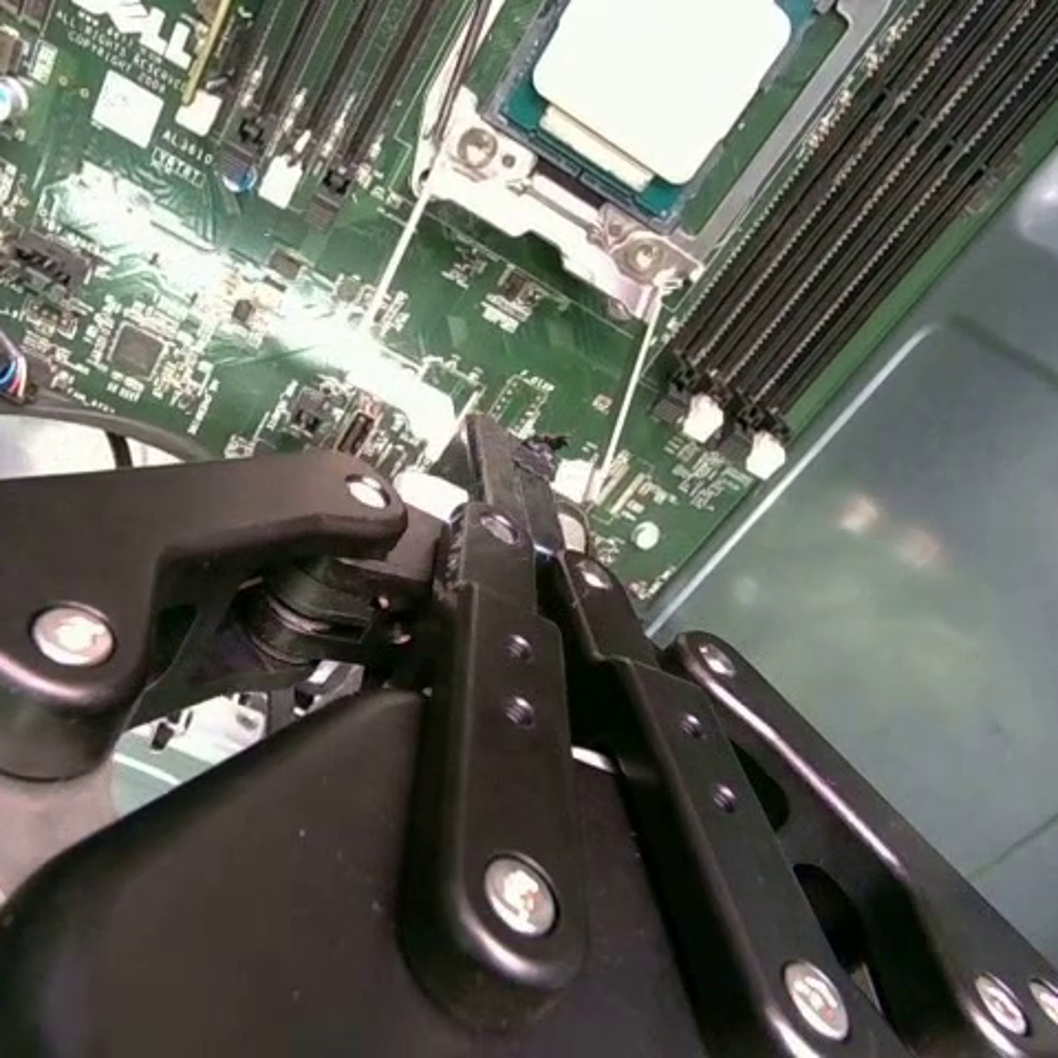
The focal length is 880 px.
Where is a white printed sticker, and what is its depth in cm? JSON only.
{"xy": [126, 109], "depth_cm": 19.4}
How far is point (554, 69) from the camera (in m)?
0.182
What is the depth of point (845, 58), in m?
0.187
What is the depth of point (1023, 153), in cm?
19.7
